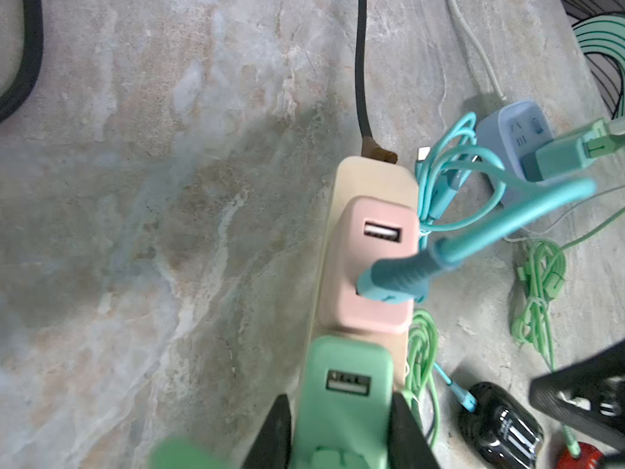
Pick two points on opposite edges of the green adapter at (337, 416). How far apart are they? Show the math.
Real size ≈ 2.5 cm
Opposite edges: (296, 414), (389, 420)
Size in the image = √((389 - 296)² + (420 - 414)²) = 93 px
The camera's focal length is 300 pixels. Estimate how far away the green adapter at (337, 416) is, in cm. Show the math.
Distance = focal length · real size / size in the image = 300 · 2.5 / 93 = 8.1 cm
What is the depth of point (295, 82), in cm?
22.5
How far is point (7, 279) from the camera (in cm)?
14.1
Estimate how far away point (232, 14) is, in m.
0.211
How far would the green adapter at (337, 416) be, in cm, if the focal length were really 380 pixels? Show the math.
Distance = focal length · real size / size in the image = 380 · 2.5 / 93 = 10.2 cm
